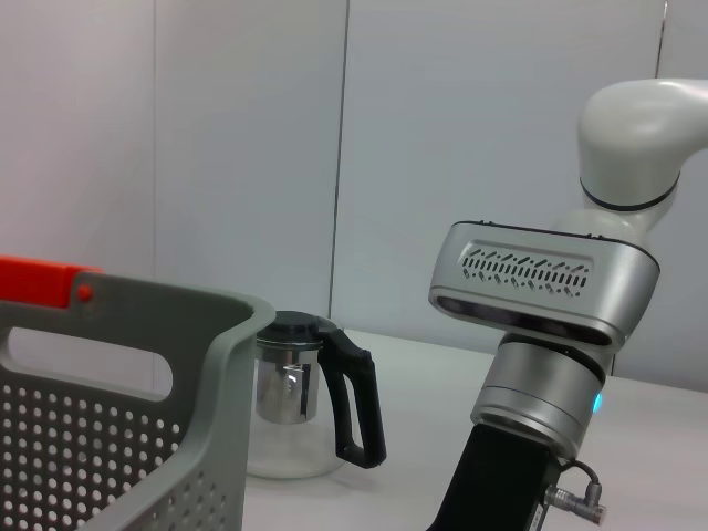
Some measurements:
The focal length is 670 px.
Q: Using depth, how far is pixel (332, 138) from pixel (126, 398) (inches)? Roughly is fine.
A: 24 in.
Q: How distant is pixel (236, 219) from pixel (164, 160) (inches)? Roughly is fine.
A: 5 in.
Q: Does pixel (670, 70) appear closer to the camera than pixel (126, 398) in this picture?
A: No.
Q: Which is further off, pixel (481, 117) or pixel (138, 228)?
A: Pixel (481, 117).
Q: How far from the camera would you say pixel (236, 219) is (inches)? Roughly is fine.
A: 29 in.
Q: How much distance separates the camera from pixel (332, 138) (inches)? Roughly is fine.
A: 36 in.
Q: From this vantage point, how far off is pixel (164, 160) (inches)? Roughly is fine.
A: 24 in.
